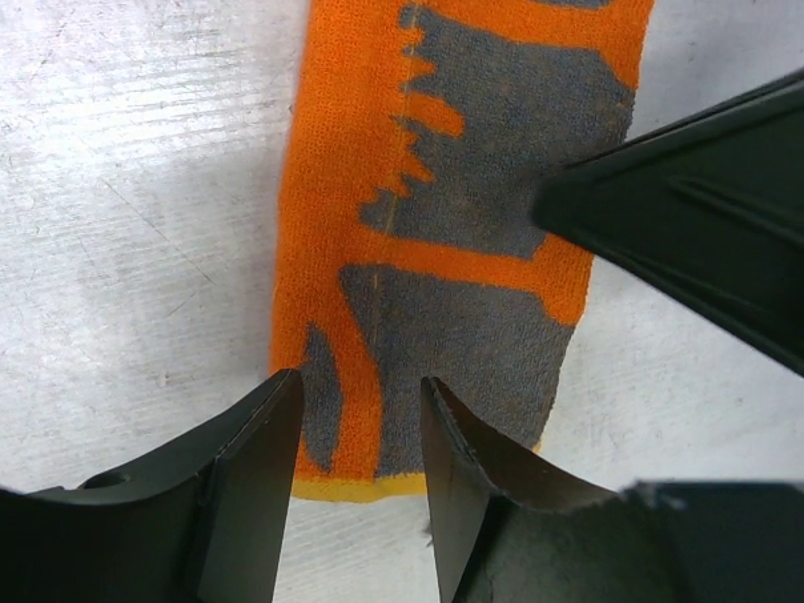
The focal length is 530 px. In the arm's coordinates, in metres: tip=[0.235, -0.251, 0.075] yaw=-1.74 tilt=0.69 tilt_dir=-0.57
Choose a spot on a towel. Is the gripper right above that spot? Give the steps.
Towel: pixel (439, 107)
Where the gripper would land: (322, 336)
Gap right in the picture: about 0.042 m
Gap up in the picture: about 0.082 m
Picture right, in the arm's axes = (cos(yaw), sin(yaw)) = (cos(-1.74), sin(-1.74)) = (-0.168, -0.986)
Picture up, in the arm's axes = (-sin(yaw), cos(yaw)) = (0.986, -0.168)
Move = gap right * picture right + gap up * picture up = 0.042 * (-0.168, -0.986) + 0.082 * (0.986, -0.168) = (0.074, -0.055) m
Target = tip + move = (0.235, -0.251) + (0.074, -0.055) = (0.309, -0.306) m
Distance to move = sqrt(0.074^2 + (-0.055)^2) = 0.092 m
Lined up (within 0.02 m)? 0.092 >= 0.02, so no
